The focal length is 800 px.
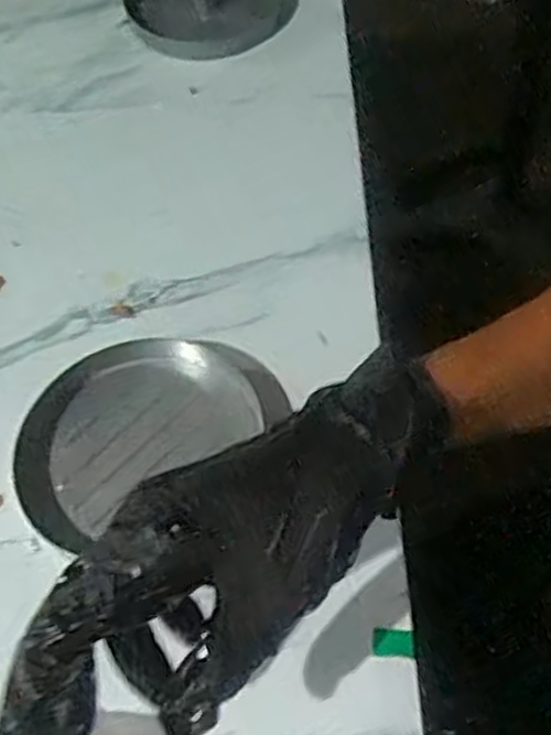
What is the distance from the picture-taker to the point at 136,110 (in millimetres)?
535

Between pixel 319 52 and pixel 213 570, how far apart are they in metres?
0.41

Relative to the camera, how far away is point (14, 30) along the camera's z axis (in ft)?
1.89

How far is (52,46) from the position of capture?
0.56m

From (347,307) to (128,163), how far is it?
17.4 centimetres

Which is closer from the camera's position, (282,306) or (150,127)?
(282,306)

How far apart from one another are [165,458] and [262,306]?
0.331 ft

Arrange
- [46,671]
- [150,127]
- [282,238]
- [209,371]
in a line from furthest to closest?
1. [150,127]
2. [282,238]
3. [209,371]
4. [46,671]

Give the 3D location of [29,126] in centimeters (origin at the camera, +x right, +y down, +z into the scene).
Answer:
(-15.8, -15.6, 53.5)

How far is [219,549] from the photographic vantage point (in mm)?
260

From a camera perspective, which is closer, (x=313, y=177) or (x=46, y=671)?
(x=46, y=671)

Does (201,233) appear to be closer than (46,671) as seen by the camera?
No

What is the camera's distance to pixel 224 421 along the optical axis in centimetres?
40.4

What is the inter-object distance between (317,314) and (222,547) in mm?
208

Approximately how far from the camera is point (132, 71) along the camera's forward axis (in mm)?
554

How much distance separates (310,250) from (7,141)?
0.697 ft

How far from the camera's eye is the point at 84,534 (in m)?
0.38

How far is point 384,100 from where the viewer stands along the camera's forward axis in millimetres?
518

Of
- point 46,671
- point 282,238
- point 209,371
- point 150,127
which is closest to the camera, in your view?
point 46,671

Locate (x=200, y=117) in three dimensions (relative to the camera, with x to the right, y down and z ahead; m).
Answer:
(-0.048, -0.163, 0.528)

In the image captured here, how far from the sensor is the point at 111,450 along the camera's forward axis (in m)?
0.41

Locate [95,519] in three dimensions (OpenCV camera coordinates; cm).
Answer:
(-8.4, 7.1, 38.9)

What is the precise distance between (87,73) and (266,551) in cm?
40.9
